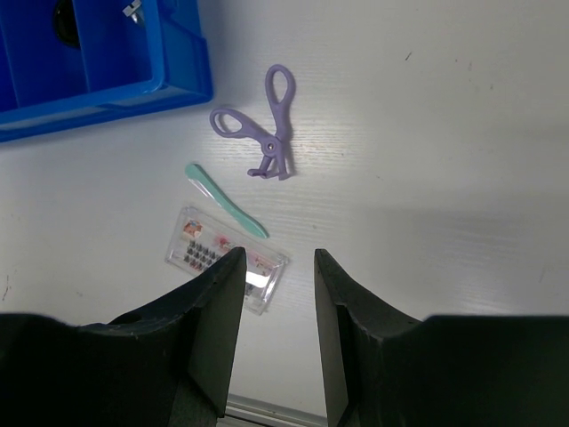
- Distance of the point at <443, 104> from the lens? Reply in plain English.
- The point at <443, 104> lies at roughly 274 mm from the camera.
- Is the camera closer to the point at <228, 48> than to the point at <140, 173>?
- yes
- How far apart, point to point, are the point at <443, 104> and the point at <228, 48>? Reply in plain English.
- The Euclidean distance from the point at <443, 104> to the point at <228, 48> measures 193 mm.
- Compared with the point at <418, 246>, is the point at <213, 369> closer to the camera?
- yes
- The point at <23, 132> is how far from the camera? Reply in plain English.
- The point at <23, 132> is at a depth of 359 mm.
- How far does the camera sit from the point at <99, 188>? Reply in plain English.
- The point at <99, 188> is at a depth of 382 mm.
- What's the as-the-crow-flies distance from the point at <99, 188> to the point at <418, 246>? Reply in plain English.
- The distance separating the point at <99, 188> and the point at <418, 246> is roughly 336 mm.
